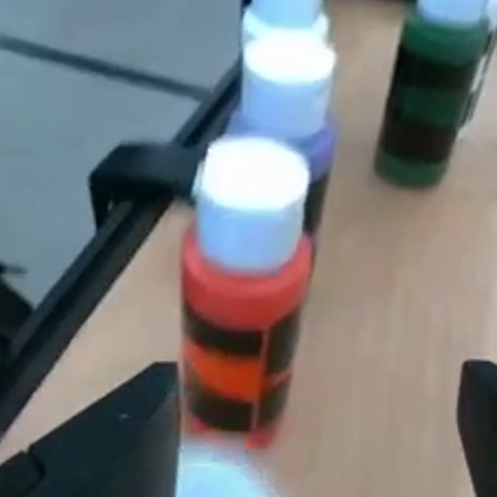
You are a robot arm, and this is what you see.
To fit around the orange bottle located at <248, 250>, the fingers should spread 3.1 centimetres.
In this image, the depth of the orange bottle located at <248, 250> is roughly 16.6 centimetres.
